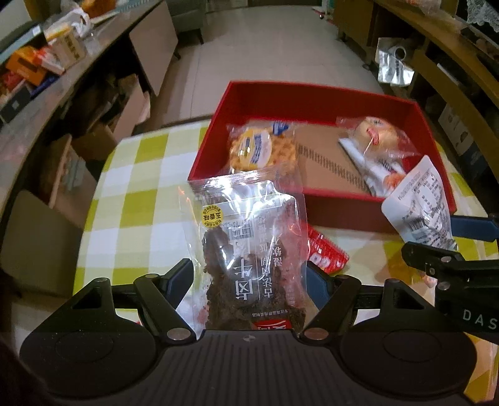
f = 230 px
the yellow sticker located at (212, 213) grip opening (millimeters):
14
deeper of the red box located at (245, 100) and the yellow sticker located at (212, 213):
red box
